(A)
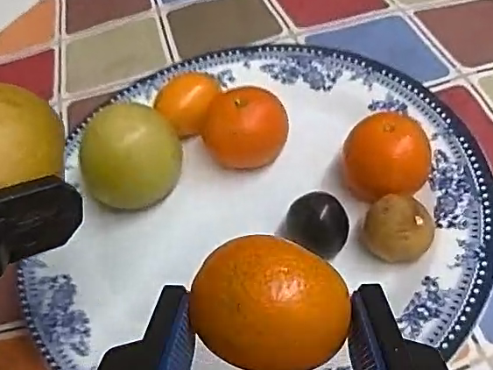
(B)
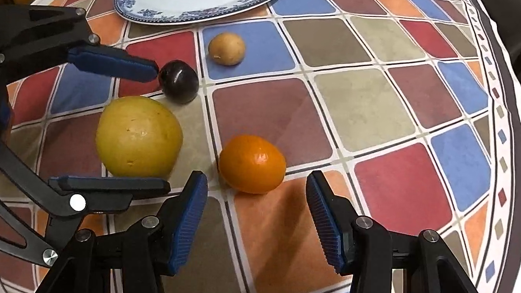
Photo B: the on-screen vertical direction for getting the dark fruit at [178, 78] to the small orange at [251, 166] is down
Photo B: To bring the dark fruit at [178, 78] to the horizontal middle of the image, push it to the right.
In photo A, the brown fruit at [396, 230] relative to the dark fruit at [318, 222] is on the right.
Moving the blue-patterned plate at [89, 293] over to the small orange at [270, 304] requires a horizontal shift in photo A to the right.
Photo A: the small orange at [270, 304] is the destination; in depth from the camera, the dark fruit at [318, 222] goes closer
